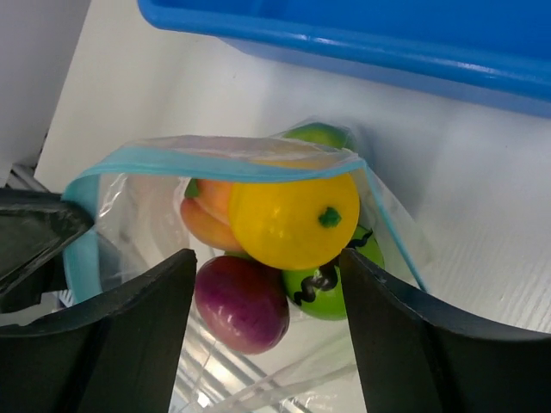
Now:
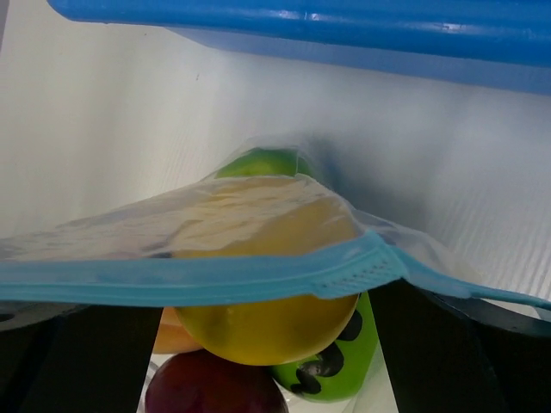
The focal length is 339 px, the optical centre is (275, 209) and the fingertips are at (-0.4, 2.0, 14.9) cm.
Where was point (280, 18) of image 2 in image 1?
[298, 39]
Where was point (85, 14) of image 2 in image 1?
[167, 25]
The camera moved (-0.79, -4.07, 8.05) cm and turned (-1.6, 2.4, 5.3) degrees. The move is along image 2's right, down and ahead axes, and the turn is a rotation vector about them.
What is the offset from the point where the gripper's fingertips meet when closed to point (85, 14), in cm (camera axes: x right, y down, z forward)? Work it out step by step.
Match in image 1: (167, 25)
Lens distortion: small
With the camera's turn undone = (167, 25) rotated by (1.6, -2.4, -5.3) degrees = (132, 21)
Parallax in x = 132 - 85 = 47 px
Pixels from centre = 132 - 275 = -143 px
Depth = (focal length · move right - pixels from centre · move ahead) / parallax = (339 · (-0.79) - (-143) · 8.05) / 47 = (-267.81 - (-1151.15)) / 47 = 883.34 / 47 = 18.8 cm
Right of the camera ≈ -10.7 cm
Down from the camera ≈ -11.0 cm
From the fingertips = (right, down, depth) - fingertips = (-10.7, -11.0, 18.8) - (-0.4, 2.0, 14.9) = (-10.3, -13.0, 3.9) cm
Between the fingers? no
